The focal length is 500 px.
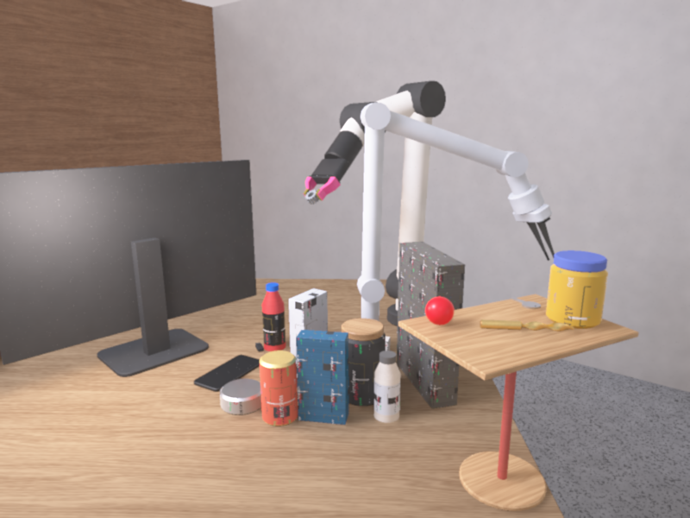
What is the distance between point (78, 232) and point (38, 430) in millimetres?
388

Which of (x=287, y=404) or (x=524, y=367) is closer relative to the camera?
(x=524, y=367)

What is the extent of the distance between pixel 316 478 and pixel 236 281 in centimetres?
67.7

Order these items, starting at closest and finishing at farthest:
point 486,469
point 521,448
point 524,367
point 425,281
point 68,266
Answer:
point 524,367 → point 486,469 → point 521,448 → point 425,281 → point 68,266

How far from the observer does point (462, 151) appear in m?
1.098

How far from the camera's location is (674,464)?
86.16 inches

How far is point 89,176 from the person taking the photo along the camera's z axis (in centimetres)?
102.9

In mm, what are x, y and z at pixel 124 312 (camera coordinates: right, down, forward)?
(-501, 123, 1133)

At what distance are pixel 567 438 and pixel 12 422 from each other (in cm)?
229.2

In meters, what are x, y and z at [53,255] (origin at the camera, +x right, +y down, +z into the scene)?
(-0.590, -0.006, 1.009)

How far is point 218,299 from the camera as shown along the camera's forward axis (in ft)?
4.272

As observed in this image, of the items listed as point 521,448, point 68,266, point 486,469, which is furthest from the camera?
point 68,266

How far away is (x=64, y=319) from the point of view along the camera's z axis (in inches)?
41.11

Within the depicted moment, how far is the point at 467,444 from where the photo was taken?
2.787ft

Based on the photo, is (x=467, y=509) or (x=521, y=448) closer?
(x=467, y=509)

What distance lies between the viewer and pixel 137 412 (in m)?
0.950

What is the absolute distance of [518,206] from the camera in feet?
3.751

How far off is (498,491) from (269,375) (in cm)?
40.9

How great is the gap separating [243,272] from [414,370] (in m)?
0.556

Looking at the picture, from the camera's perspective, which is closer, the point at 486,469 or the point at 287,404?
the point at 486,469

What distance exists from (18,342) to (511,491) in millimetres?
947

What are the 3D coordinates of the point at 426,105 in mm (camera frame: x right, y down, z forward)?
(199, -374, 1215)

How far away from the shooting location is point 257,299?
1.580m
